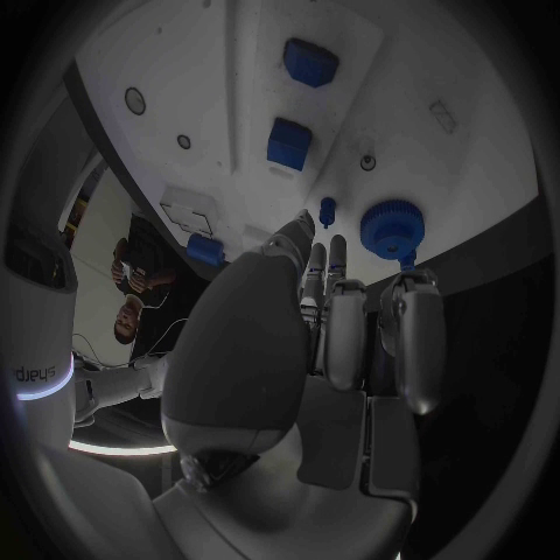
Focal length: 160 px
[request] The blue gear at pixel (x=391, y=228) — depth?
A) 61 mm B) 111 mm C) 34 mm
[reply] B
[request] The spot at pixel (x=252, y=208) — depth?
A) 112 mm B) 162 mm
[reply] B
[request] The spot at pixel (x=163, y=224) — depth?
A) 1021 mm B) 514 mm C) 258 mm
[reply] C
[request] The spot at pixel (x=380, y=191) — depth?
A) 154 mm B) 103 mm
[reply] B
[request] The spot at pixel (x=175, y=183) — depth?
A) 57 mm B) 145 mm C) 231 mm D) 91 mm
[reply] B
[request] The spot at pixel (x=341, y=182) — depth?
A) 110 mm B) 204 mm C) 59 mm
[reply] A
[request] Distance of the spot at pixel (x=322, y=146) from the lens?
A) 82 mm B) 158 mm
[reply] A
